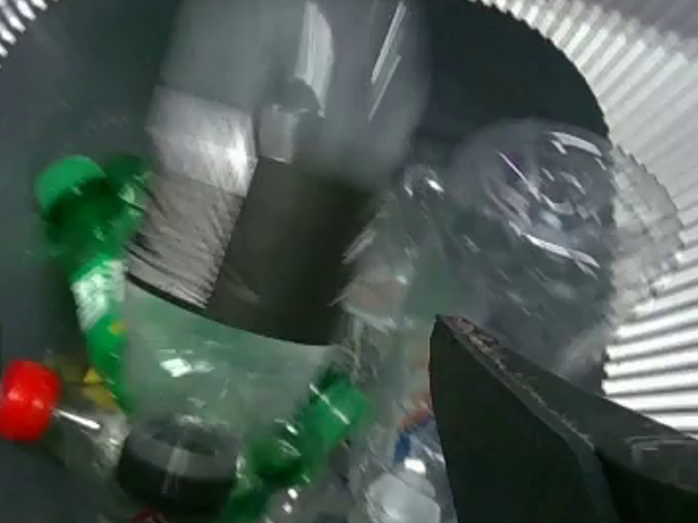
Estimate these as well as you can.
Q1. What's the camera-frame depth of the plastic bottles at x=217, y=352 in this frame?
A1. Approximately 27.0 cm.

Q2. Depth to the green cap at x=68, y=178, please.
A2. Approximately 30.0 cm.

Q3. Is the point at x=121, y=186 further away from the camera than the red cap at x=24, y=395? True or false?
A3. True.

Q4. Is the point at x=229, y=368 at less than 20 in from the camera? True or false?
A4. True.

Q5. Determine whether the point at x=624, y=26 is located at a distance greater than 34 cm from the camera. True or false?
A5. False.

